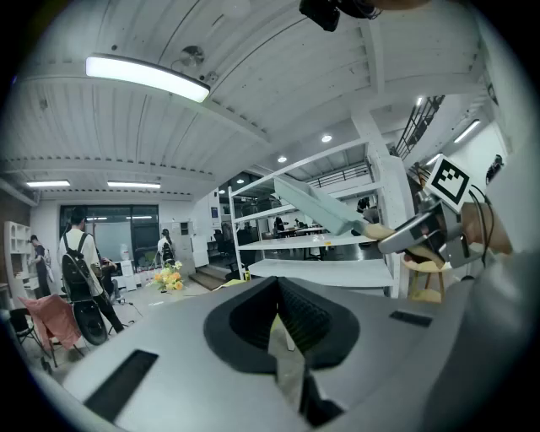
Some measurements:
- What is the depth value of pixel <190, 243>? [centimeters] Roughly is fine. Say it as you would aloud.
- Three hundred seventy-four centimetres.
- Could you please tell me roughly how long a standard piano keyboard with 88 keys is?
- A standard 88-key piano keyboard is about 1.2 metres long.
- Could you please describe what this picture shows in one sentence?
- A wide-angle view from a gripper shows a bright indoor workspace with a corrugated white ceiling, shelving, a few people and a bunch of flowers.
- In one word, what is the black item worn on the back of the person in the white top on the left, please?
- Backpack
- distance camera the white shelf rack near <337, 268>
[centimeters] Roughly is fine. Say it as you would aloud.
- One hundred thirty-three centimetres.
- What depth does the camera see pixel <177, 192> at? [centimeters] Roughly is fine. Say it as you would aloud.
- Three hundred seventy-nine centimetres.
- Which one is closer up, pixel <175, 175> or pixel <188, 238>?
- Pixel <175, 175>.
